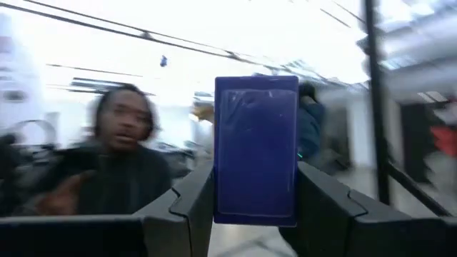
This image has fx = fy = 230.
> The slim bright blue notched block at [255, 101] width in millimetres?
33 mm
> What's the real length of the slim bright blue notched block at [255, 101], longest dimension in millimetres?
60 mm
